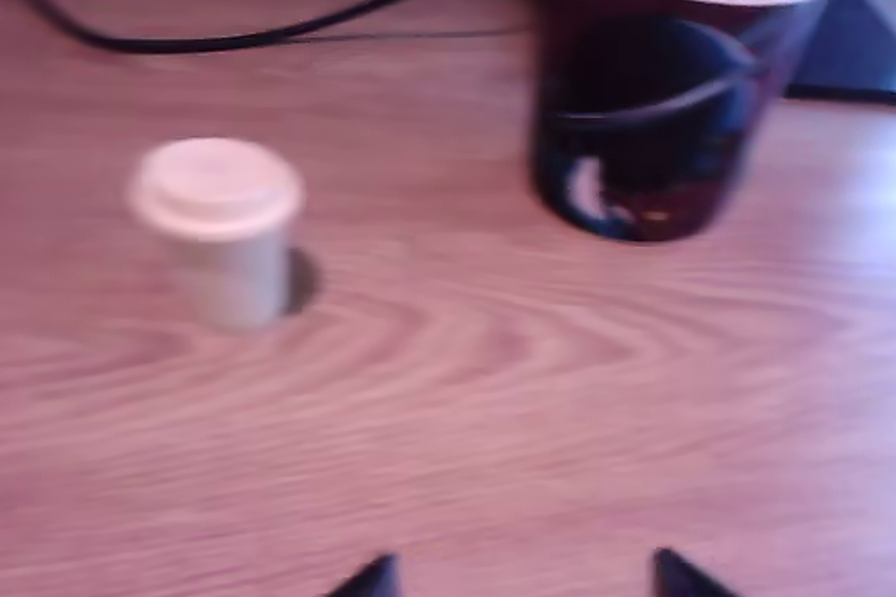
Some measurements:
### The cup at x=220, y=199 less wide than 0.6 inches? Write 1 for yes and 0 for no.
0

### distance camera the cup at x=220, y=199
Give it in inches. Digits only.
7.5

